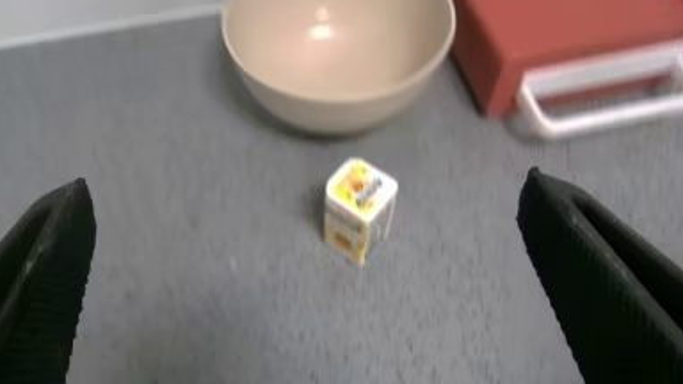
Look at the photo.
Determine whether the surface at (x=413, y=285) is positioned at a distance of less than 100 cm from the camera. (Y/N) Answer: Y
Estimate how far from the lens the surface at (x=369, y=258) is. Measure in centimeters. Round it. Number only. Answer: 48
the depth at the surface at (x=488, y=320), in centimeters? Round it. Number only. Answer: 46
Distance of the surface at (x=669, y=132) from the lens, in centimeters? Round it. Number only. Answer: 57
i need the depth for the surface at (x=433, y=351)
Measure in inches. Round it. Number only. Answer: 18
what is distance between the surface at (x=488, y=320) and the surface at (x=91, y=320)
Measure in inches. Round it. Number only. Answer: 12
